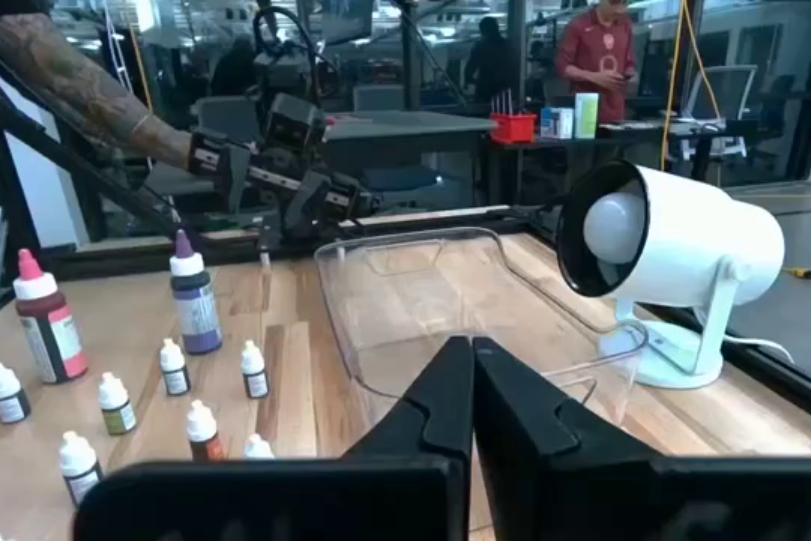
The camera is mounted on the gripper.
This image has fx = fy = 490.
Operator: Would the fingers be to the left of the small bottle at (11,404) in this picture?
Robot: no
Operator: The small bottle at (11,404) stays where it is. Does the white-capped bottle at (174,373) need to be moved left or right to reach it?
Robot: left
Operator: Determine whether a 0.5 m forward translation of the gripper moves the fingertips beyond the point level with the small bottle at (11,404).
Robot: yes
